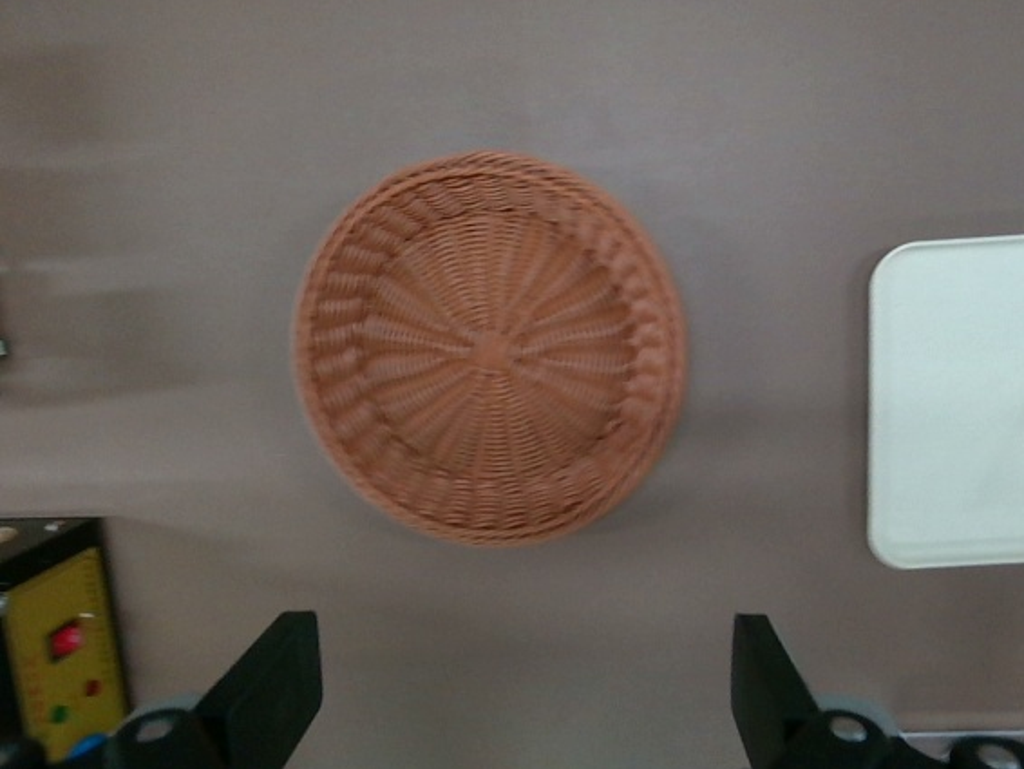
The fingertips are 41.5 cm off the table.
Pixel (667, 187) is 0.0 cm above the table.
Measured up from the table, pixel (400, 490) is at 4.1 cm.
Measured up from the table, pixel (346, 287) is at 3.5 cm.
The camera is 56.6 cm above the table.
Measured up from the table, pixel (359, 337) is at 1.8 cm.
